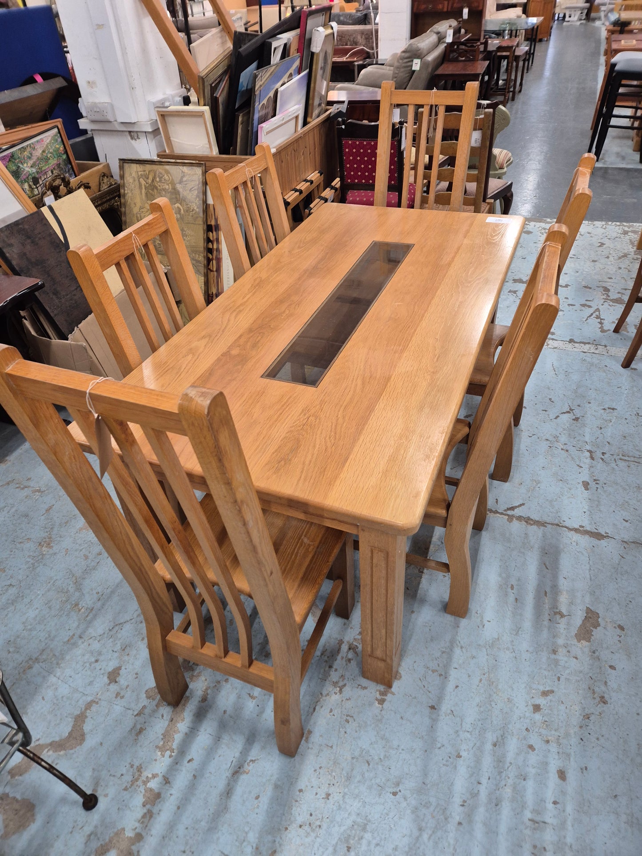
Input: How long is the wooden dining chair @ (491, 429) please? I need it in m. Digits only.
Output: 1.05
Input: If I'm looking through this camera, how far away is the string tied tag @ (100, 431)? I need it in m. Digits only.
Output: 1.39
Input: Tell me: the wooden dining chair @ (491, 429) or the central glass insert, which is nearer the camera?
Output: wooden dining chair
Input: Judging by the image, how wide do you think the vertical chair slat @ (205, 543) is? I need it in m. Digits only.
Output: 0.03
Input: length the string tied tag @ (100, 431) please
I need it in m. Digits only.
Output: 0.20
